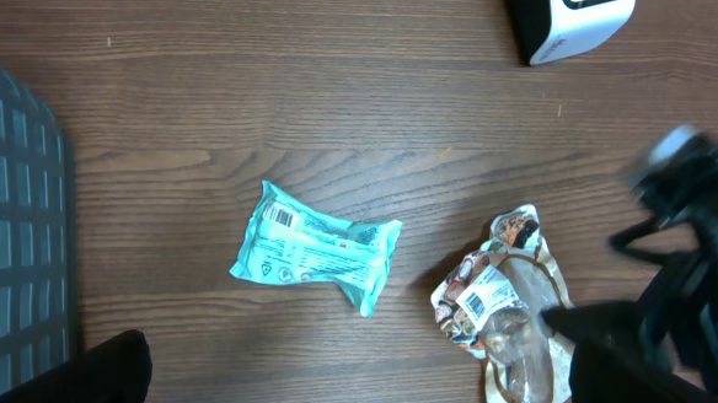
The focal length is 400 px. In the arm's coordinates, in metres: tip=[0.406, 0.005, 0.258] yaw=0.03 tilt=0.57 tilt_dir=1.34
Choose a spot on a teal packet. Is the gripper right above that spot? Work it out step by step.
Teal packet: pixel (305, 247)
Spot straight below the gripper: (307, 281)
Offset right in the image ≈ -0.001 m
Offset up in the image ≈ 0.027 m
Image right, in the arm's axes = (cos(yaw), sin(yaw)) = (cos(0.03), sin(0.03)) = (1.000, 0.030)
Image up, in the arm's axes = (-sin(yaw), cos(yaw)) = (-0.030, 1.000)
Move = offset right × image right + offset up × image up = -0.001 × (1.000, 0.030) + 0.027 × (-0.030, 1.000) = (-0.002, 0.027) m
Goal = tip + move = (0.406, 0.005) + (-0.002, 0.027) = (0.404, 0.032) m
Length of the move = √((-0.002)² + 0.027²) = 0.027 m
Lined up (within 0.02 m)? 0.027 ≥ 0.02, so no
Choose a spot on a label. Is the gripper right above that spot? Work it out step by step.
Label: pixel (488, 295)
Spot straight below the gripper: (307, 281)
Offset right in the image ≈ 0.143 m
Offset up in the image ≈ -0.009 m
Image right, in the arm's axes = (cos(yaw), sin(yaw)) = (cos(0.03), sin(0.03)) = (1.000, 0.030)
Image up, in the arm's axes = (-sin(yaw), cos(yaw)) = (-0.030, 1.000)
Move = offset right × image right + offset up × image up = 0.143 × (1.000, 0.030) + (-0.009) × (-0.030, 1.000) = (0.143, -0.005) m
Goal = tip + move = (0.406, 0.005) + (0.143, -0.005) = (0.549, 0.000) m
Length of the move = √(0.143² + (-0.005)²) = 0.143 m
Lined up (within 0.02 m)? 0.143 ≥ 0.02, so no
